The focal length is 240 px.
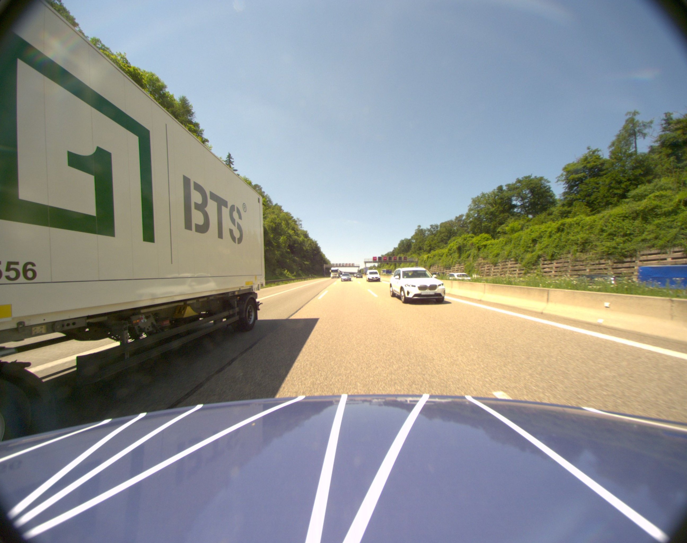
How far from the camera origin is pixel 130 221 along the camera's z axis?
2.98 m

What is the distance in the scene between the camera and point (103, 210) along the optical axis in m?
2.64

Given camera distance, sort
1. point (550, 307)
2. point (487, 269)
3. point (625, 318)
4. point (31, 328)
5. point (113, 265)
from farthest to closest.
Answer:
point (487, 269)
point (550, 307)
point (625, 318)
point (113, 265)
point (31, 328)

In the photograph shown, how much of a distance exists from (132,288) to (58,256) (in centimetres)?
83

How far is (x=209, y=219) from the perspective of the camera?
472 centimetres

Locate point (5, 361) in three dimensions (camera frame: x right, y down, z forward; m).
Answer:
(-2.66, 0.68, 1.90)

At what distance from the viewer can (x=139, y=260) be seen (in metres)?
3.08

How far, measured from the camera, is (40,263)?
209cm

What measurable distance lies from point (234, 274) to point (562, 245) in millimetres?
42952

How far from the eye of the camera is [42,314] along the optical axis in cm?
209

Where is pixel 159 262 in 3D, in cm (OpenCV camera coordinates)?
(-263, -16, 343)

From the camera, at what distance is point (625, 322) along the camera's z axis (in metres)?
5.44

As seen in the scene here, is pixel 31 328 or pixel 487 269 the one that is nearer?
pixel 31 328

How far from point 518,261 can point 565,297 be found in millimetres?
41867

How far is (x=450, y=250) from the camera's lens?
6910 centimetres

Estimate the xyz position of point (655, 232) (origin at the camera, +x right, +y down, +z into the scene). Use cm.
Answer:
(3008, -405, 2340)

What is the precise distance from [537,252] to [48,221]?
4805 cm

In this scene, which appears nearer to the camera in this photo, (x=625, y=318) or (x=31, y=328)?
(x=31, y=328)

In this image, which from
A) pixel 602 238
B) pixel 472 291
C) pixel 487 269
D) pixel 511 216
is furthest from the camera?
pixel 511 216

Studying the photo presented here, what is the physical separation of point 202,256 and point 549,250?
4474 cm

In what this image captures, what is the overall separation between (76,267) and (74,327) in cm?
58

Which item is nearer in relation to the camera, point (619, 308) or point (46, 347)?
point (46, 347)

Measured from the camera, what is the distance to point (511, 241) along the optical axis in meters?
44.8
